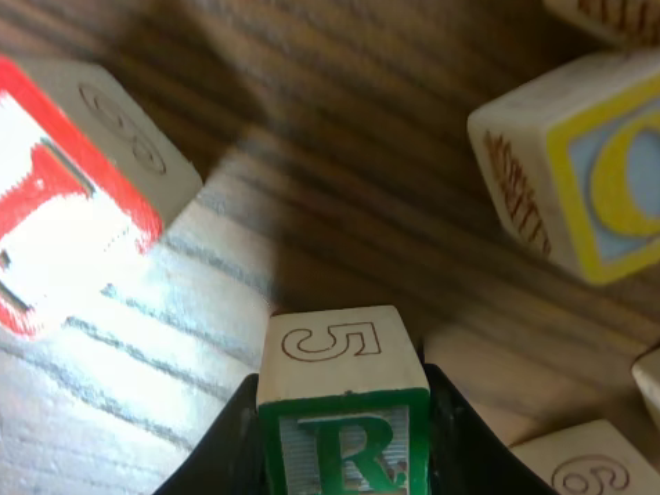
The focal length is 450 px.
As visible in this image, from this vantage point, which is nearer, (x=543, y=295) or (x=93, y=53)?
(x=93, y=53)

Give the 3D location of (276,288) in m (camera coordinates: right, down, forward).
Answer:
(-0.012, 0.009, 0.101)

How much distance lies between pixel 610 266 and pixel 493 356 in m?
0.047

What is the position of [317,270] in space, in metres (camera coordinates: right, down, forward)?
(-0.003, 0.005, 0.101)

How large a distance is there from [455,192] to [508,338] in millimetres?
41

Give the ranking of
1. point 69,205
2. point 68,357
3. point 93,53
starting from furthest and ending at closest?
1. point 68,357
2. point 93,53
3. point 69,205

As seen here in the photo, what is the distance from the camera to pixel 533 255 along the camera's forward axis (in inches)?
4.11

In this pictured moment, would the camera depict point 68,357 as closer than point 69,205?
No

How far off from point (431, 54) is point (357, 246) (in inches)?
1.65

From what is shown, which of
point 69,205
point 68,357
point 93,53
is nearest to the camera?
point 69,205

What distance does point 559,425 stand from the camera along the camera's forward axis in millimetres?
122

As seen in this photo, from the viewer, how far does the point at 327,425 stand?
0.075m

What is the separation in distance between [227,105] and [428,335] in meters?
0.069

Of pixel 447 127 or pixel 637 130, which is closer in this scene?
pixel 637 130

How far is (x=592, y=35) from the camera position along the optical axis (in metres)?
0.088

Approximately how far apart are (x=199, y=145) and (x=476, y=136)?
55mm

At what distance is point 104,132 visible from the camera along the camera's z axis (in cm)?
6.4

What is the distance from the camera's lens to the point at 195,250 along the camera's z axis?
0.097m

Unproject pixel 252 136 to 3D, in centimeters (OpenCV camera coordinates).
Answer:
(-1.5, -2.2, 9.0)

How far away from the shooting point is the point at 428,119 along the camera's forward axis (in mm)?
92

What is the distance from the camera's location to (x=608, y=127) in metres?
0.065

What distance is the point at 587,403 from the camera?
0.120m

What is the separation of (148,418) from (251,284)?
4.4 cm
